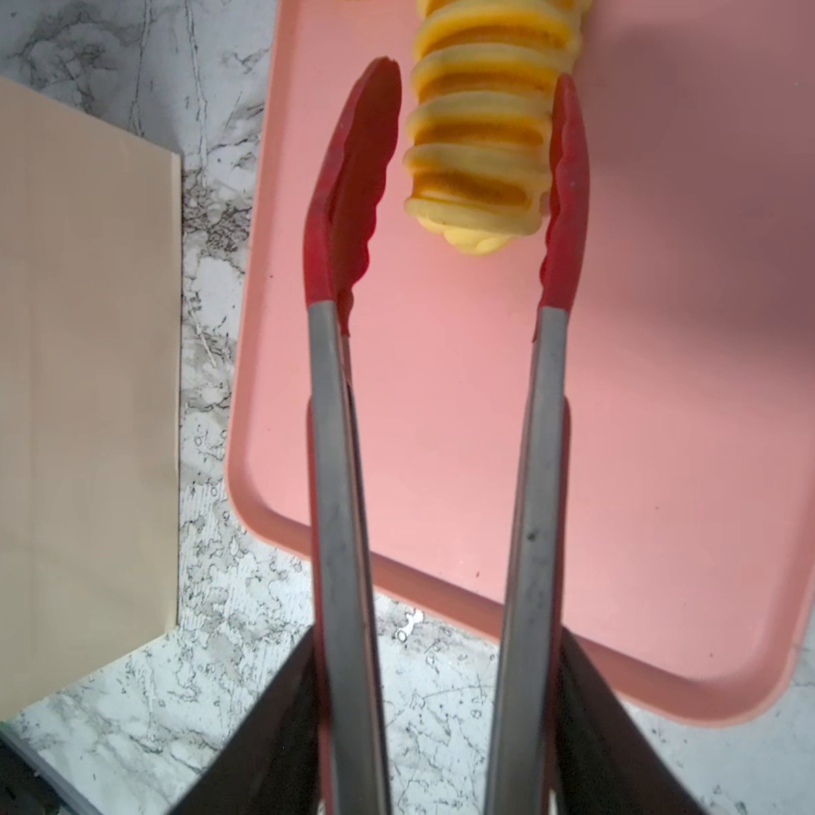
Suppose the left side of the image were blacked out. Would the part of the pink tray at column 765, row 111 be hidden? no
Would the pink tray at column 765, row 111 get closer to the centre if the camera's view shifted right? yes
